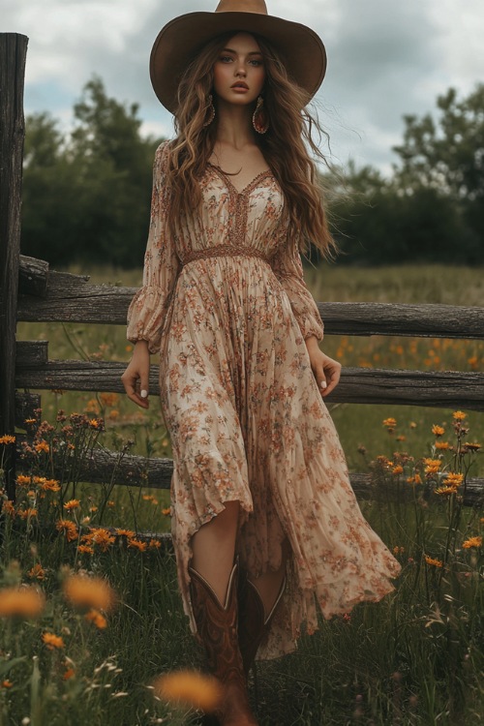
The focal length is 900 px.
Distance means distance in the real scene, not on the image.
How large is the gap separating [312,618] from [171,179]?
4.97 ft

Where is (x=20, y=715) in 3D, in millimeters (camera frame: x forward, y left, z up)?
(2121, 519, -827)

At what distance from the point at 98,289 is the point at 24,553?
1.48m

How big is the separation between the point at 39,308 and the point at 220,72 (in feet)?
5.03

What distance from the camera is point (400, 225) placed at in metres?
40.4

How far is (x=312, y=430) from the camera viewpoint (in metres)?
2.98

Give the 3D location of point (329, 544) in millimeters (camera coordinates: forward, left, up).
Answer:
(2916, -282, -585)

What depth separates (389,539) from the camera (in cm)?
354

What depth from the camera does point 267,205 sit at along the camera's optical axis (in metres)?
3.04

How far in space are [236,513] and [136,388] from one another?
0.62m

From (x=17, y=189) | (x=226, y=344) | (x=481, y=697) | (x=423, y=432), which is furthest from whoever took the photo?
(x=423, y=432)

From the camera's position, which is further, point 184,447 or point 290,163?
point 290,163

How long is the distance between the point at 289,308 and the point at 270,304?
0.30ft

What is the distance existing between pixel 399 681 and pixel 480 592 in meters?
0.52

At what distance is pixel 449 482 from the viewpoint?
304cm

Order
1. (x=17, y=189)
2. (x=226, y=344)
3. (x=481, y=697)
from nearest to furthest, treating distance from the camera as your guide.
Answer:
(x=481, y=697) < (x=226, y=344) < (x=17, y=189)

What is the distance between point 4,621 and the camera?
210cm

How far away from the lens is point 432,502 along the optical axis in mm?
3789

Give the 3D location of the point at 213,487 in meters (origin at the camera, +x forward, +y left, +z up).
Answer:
(2.56, 0.08, -0.35)

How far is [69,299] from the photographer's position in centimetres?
410

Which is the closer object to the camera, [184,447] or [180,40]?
[184,447]

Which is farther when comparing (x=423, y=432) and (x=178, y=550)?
(x=423, y=432)

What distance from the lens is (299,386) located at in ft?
9.73
